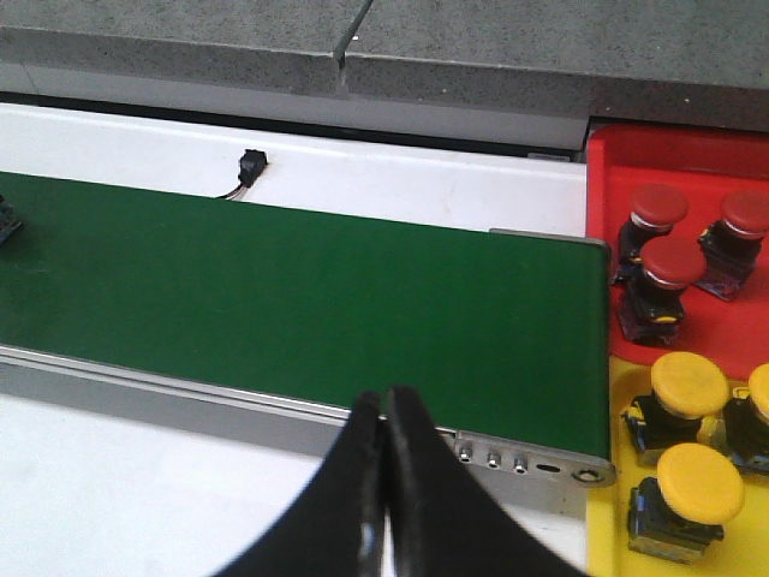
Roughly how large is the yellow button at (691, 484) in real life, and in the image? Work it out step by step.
Real size ≈ 3.7 cm
Edges: (659, 484), (743, 484)
Size in pixels = 743 - 659 = 84 px
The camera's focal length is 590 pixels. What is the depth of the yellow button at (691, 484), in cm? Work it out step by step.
Distance = focal length * real size / size in pixels = 590 * 3.7 / 84 = 26.0 cm
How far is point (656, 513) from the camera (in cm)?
30.5
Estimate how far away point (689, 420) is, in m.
0.32
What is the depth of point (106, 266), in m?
0.41
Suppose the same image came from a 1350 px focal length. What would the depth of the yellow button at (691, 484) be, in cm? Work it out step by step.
Distance = focal length * real size / size in pixels = 1350 * 3.7 / 84 = 59.5 cm
